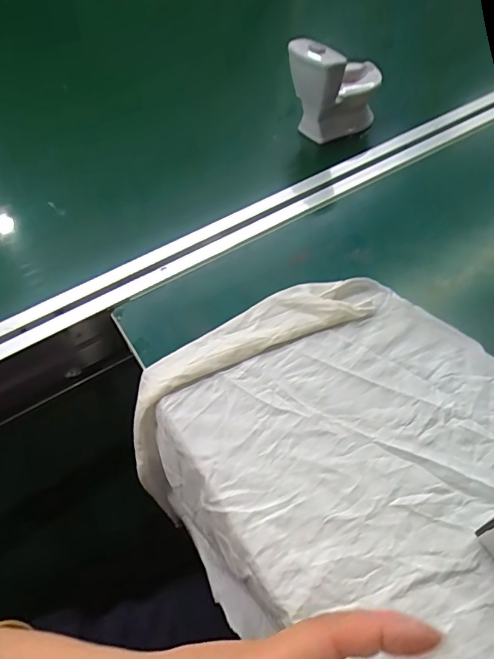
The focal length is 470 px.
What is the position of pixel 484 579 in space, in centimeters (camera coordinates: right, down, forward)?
(13.7, 14.4, 27.3)

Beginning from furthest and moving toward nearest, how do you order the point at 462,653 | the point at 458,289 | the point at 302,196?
the point at 458,289 → the point at 302,196 → the point at 462,653

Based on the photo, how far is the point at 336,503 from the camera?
304 millimetres

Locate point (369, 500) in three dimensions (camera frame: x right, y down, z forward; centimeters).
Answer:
(7.9, 10.9, 30.3)

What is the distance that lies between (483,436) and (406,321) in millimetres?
105

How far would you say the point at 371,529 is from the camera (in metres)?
0.294

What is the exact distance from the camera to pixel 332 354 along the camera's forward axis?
370 mm

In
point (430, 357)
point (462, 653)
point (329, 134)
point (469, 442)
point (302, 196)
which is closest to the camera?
point (462, 653)

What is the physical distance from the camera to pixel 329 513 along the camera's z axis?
0.987ft

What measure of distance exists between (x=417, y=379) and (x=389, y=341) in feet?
0.124

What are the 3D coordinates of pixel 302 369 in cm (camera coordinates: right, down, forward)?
(4.2, 3.1, 36.3)

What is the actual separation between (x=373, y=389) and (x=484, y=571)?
0.425 ft

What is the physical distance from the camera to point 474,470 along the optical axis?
310mm

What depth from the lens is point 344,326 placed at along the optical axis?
38.1cm

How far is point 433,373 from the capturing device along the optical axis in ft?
1.160

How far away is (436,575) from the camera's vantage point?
277mm

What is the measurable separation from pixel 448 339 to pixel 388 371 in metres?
0.057

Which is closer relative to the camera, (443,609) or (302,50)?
(443,609)

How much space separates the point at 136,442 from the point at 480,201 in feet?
5.005

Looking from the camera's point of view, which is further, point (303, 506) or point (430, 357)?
point (430, 357)

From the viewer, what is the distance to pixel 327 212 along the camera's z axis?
502 millimetres

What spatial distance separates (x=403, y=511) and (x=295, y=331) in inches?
5.91

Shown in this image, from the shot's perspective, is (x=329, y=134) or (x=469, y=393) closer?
(x=469, y=393)
